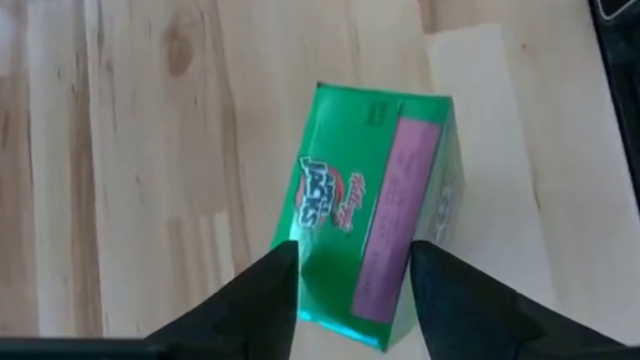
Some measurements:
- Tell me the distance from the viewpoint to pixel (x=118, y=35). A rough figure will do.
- About 27 centimeters from the camera.
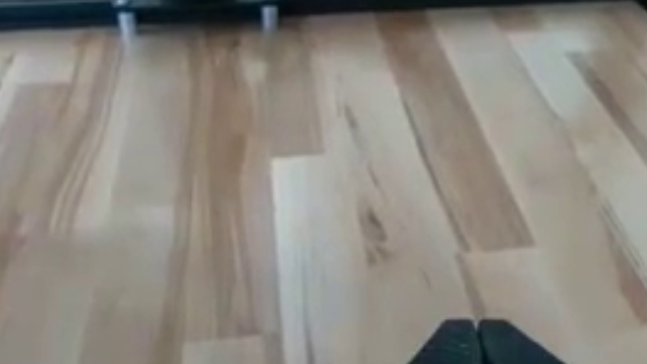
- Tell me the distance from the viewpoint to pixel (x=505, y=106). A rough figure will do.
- About 52 centimeters from the camera.
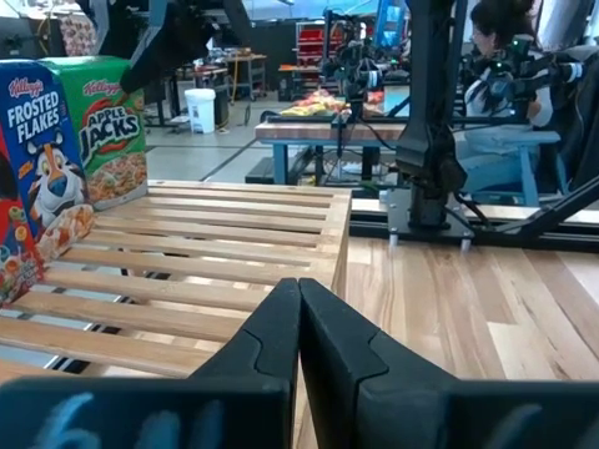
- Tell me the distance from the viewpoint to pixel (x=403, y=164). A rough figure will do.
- About 64 centimeters from the camera.
